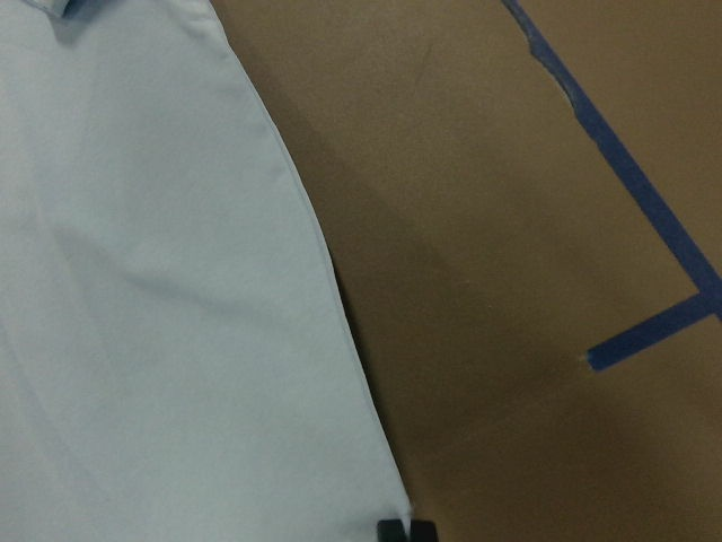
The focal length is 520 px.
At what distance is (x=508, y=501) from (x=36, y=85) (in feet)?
1.193

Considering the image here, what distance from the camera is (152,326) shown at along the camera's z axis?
273 mm

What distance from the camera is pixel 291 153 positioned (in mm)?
279

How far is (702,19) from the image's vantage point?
0.244 m

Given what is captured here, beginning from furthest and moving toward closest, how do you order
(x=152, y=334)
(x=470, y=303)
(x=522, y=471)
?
(x=152, y=334), (x=470, y=303), (x=522, y=471)

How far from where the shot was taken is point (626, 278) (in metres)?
0.227

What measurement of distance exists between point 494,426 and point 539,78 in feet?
0.549

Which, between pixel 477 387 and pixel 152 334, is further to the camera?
pixel 152 334

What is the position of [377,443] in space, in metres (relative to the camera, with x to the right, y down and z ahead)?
(0.007, 0.076, 0.228)

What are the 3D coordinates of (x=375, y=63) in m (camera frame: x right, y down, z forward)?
(0.007, -0.110, 0.280)

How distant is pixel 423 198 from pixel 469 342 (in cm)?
7.4

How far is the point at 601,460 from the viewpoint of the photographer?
21.4cm

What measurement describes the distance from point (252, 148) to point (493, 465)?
0.652 feet

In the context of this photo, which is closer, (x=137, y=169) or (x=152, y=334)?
(x=152, y=334)

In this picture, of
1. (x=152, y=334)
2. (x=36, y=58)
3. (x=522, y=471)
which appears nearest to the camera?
(x=522, y=471)

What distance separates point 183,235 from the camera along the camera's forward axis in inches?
11.06

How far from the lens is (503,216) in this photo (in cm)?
24.5

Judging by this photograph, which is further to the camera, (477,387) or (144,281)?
(144,281)

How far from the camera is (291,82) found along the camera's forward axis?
28.9cm

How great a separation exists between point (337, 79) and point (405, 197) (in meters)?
0.079

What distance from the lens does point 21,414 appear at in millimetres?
281

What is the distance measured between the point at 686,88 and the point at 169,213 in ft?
0.866

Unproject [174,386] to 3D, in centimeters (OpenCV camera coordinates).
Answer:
(-9.5, 5.9, 26.3)
